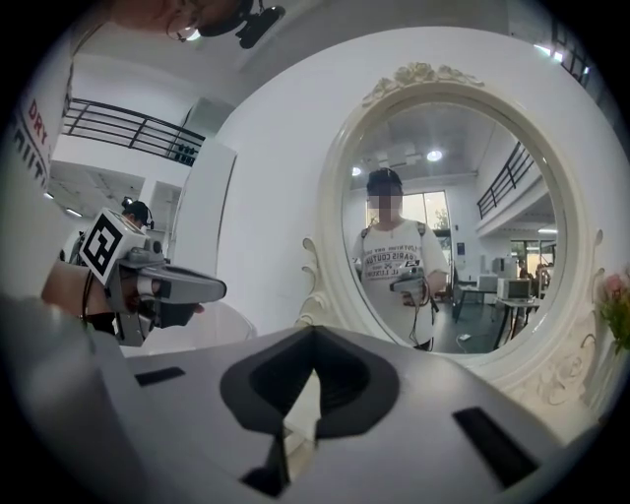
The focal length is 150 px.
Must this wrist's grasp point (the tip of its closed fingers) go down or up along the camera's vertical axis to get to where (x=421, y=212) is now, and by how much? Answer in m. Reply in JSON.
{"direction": "up", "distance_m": 0.129}

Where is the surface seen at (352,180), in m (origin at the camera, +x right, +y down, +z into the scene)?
(0.080, -0.158, 0.299)

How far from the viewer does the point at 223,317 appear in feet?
2.049

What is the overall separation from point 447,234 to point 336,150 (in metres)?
0.289

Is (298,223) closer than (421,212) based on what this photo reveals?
No

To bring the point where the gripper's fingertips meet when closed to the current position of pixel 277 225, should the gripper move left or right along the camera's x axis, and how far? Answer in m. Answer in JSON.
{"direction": "left", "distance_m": 0.122}

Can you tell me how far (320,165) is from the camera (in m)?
0.389

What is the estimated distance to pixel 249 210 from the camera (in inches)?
24.24

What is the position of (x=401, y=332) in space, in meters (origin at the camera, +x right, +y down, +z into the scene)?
(0.147, 0.136, 0.218)

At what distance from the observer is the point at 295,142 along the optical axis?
0.480 meters

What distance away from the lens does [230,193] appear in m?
0.813

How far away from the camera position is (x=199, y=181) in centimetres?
72.4

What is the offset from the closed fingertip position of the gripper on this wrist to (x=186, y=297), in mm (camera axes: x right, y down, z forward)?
(-143, -2, 30)

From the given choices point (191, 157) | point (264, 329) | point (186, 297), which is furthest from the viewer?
point (191, 157)

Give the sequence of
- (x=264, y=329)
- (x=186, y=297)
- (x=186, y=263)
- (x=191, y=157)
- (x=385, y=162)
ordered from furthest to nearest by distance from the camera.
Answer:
(x=191, y=157)
(x=186, y=263)
(x=264, y=329)
(x=385, y=162)
(x=186, y=297)

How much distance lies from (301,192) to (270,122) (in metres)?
0.649

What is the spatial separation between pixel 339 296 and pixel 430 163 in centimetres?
31.9

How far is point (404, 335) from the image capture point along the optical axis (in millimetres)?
215

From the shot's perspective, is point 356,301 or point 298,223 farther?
point 298,223

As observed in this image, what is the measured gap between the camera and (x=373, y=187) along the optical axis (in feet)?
0.916

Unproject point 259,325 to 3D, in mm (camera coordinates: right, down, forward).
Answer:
(-205, 262, 490)

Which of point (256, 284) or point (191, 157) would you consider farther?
point (191, 157)

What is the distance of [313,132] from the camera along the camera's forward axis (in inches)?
16.82

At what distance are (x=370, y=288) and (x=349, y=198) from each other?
0.187m

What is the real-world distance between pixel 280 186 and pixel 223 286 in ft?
1.411

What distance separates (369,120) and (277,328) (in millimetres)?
629

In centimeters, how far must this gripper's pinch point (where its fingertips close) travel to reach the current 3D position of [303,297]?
27.7
